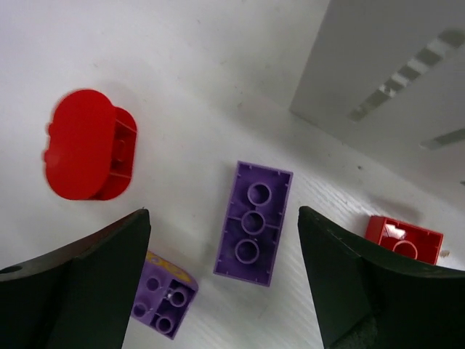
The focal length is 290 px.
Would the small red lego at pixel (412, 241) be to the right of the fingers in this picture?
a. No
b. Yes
b
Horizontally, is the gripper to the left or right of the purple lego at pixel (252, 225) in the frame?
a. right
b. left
b
